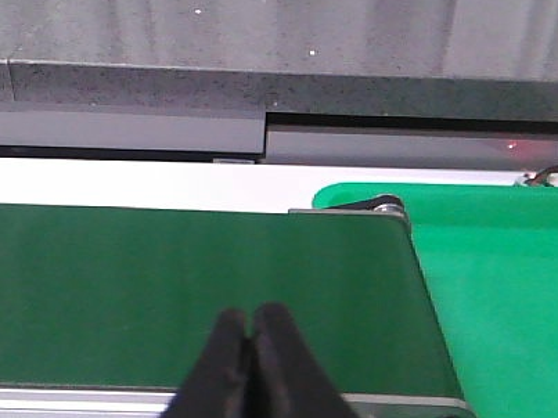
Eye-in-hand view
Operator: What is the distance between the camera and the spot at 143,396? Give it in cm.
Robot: 31.7 cm.
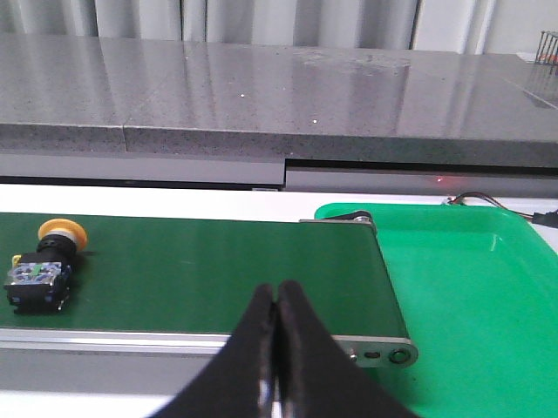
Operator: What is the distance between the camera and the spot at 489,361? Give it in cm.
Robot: 37.8 cm.
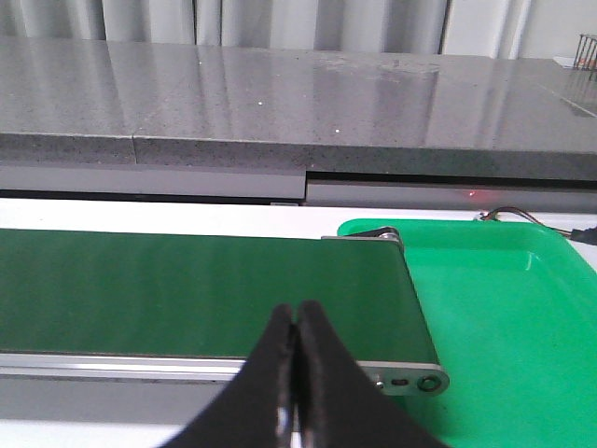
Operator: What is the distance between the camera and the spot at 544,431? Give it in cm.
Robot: 34.3 cm.
